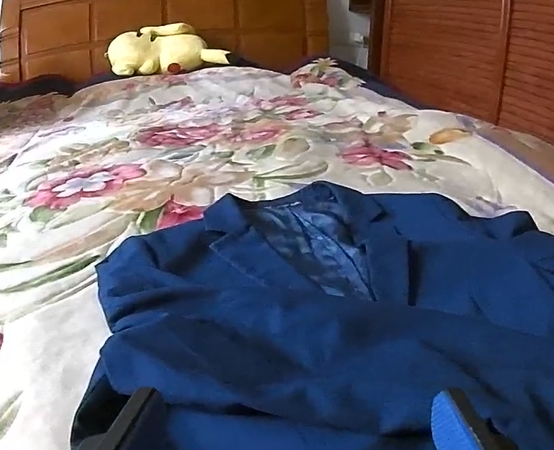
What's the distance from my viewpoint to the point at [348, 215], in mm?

510

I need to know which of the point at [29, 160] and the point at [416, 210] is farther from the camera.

point at [29, 160]

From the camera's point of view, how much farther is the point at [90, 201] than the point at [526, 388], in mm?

349

